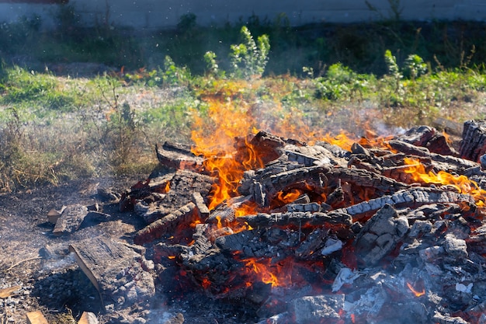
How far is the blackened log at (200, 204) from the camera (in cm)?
613.7
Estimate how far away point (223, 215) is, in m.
5.742
